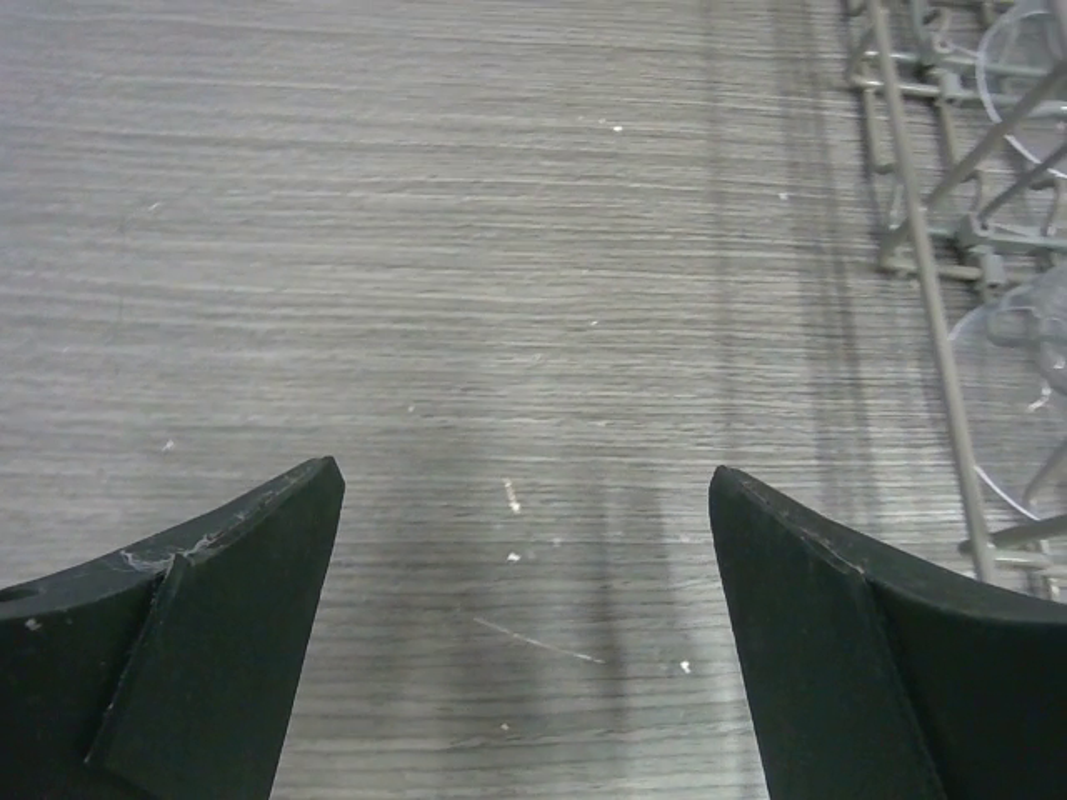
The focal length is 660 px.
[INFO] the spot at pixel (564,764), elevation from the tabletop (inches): 0.0
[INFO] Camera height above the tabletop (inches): 7.4
